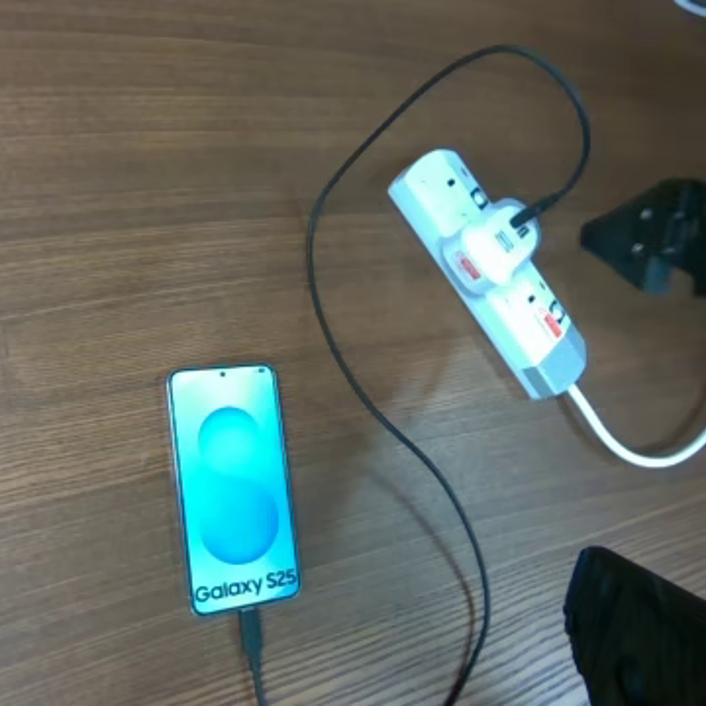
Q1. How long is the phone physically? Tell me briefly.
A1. Best guess, 14.4 centimeters.

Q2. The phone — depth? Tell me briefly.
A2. Roughly 39.6 centimeters.

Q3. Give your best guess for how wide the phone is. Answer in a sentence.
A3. It's about 7.0 centimeters across.

